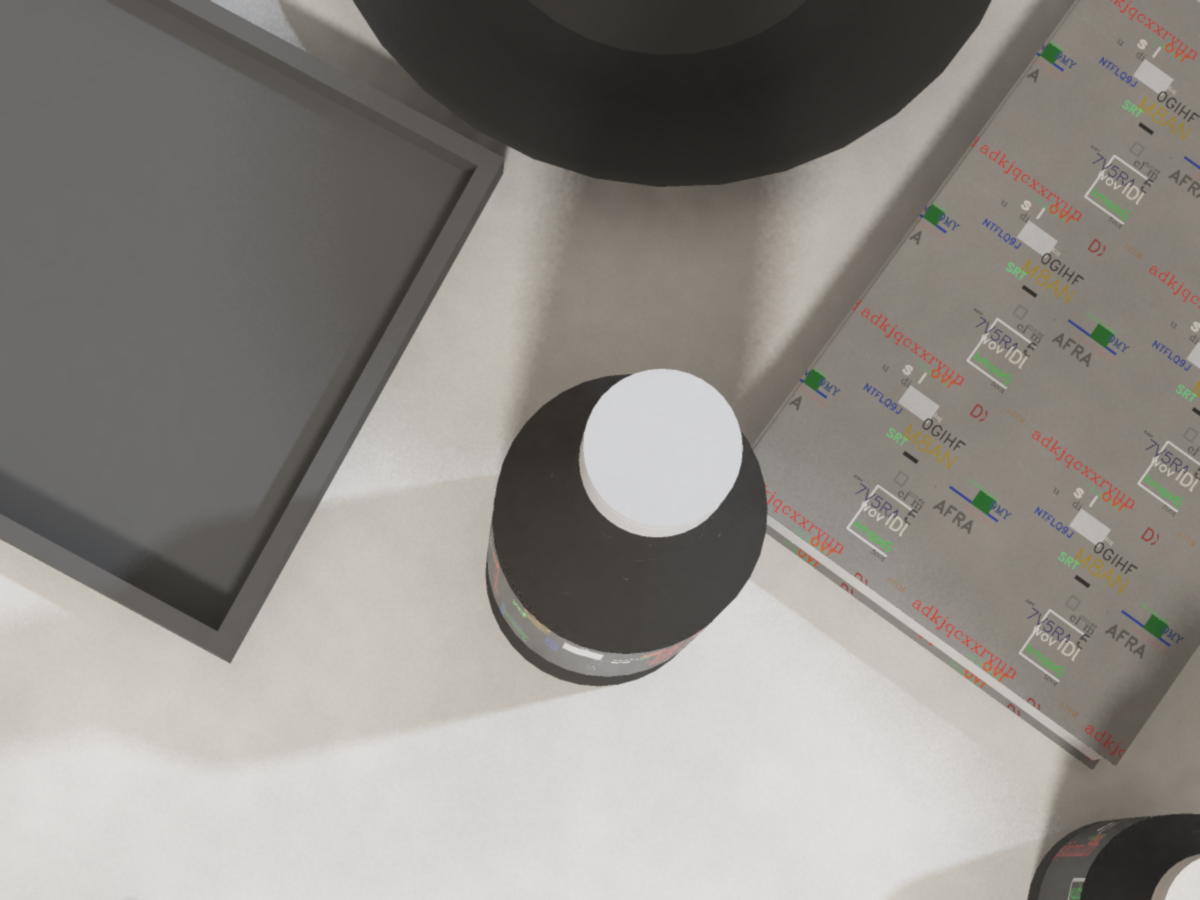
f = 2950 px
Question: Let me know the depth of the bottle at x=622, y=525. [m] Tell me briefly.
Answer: Close to 0.564 meters.

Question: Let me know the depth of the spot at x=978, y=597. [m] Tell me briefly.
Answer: Close to 0.759 meters.

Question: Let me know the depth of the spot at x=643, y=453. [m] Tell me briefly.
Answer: Close to 0.554 meters.

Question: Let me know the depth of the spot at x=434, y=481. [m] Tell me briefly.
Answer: Close to 0.784 meters.

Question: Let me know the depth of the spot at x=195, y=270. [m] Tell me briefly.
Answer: Close to 0.785 meters.

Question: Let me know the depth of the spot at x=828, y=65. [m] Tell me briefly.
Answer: Close to 0.793 meters.

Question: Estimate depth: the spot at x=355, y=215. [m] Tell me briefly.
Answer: Maybe 0.790 meters.

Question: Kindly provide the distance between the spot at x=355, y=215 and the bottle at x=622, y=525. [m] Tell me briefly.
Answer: approx 0.248 meters

